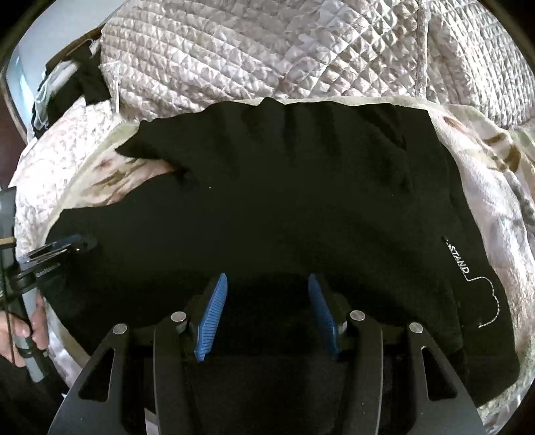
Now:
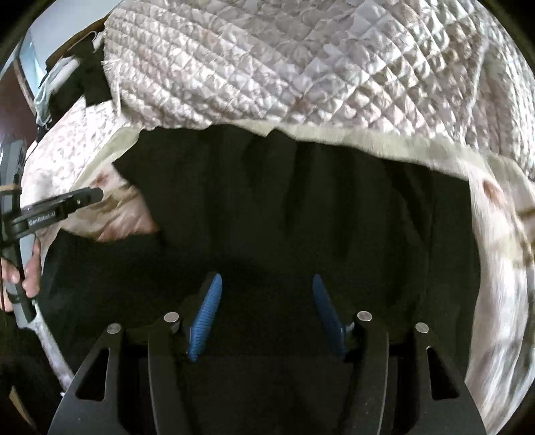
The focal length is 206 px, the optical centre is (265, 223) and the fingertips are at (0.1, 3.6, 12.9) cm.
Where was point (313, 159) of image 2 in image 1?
[299, 111]
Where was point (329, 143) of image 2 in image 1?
[312, 102]
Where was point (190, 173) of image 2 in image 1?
[193, 142]
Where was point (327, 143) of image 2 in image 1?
[310, 102]
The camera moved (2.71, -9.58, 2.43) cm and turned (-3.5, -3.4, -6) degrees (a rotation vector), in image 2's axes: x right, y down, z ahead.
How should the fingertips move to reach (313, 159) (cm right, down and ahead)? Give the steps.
Same point in image 1: (299, 111)
Lens distortion: too large to triangulate
Depth ≈ 21.8 cm
Right of the camera ≈ 5.3 cm
Down from the camera ≈ -7.3 cm
From the fingertips = (right, down, depth) - fingertips = (5.3, -7.3, 21.8) - (0.1, 3.6, 12.9) = (5.2, -10.9, 8.9) cm
Between the fingers? no
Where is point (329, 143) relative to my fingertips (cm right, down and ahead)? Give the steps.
Same point in image 1: (312, 102)
Lens distortion: too large to triangulate
Depth ≈ 23.9 cm
Right of the camera ≈ 8.2 cm
Down from the camera ≈ -10.3 cm
From the fingertips = (right, down, depth) - fingertips = (8.2, -10.3, 23.9) - (0.1, 3.6, 12.9) = (8.1, -13.9, 11.0) cm
Between the fingers? no
